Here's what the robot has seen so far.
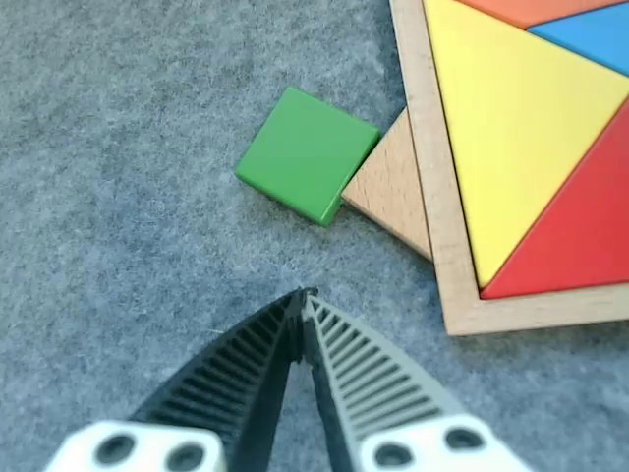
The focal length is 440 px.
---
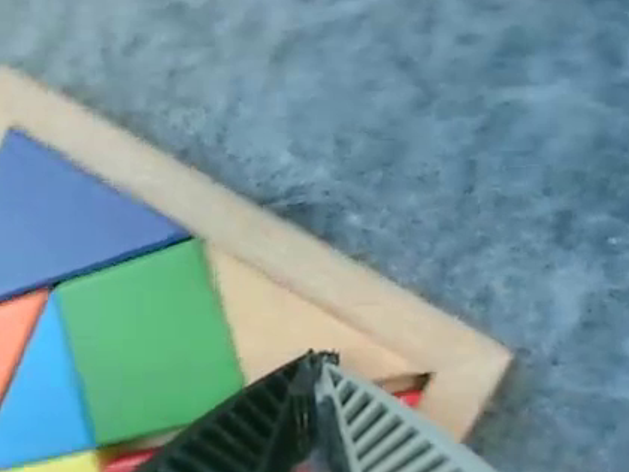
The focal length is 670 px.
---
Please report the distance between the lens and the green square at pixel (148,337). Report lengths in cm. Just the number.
13.3
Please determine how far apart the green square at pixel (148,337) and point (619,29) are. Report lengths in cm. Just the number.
10.1
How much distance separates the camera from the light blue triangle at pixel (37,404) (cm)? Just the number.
14.2
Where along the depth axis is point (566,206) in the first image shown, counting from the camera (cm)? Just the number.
12.1
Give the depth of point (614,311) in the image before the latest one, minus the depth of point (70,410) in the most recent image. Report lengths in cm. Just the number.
-2.4
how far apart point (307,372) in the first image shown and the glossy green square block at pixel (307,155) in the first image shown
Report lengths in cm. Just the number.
7.0
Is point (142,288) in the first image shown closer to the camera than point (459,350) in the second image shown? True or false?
False.
